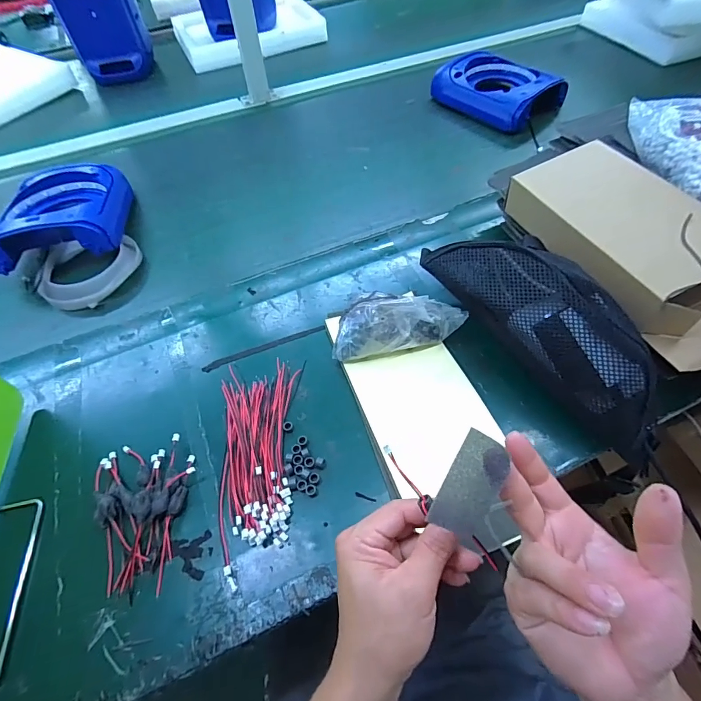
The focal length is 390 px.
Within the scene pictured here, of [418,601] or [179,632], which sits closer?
[418,601]

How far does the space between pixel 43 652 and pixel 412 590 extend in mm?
310

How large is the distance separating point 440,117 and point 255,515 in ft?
2.59

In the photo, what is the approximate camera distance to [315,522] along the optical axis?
14.20 inches

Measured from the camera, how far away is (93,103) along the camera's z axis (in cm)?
89.3

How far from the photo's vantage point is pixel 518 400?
41.9 cm

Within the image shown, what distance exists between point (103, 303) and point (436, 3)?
1313 mm

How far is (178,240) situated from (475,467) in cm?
57.1

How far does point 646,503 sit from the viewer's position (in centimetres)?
22.3

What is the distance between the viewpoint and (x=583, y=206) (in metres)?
0.50

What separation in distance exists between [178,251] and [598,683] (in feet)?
2.12

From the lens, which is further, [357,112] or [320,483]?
[357,112]

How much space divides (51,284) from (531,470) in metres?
0.63

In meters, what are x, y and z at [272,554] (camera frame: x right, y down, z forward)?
(-0.069, 0.180, 0.347)

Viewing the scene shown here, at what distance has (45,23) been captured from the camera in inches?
42.17

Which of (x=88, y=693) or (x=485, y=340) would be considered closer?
(x=88, y=693)

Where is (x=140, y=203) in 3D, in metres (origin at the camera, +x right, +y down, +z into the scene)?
(-0.354, -0.249, 0.667)

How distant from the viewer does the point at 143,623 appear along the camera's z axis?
1.064ft

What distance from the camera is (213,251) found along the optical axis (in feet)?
1.97

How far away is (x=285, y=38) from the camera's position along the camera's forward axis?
93.5cm

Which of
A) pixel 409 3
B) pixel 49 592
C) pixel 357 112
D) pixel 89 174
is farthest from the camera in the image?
pixel 409 3

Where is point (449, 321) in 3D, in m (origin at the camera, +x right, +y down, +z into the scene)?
(0.108, -0.032, 0.433)

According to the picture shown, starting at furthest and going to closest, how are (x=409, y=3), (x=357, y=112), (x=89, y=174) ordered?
(x=409, y=3), (x=357, y=112), (x=89, y=174)
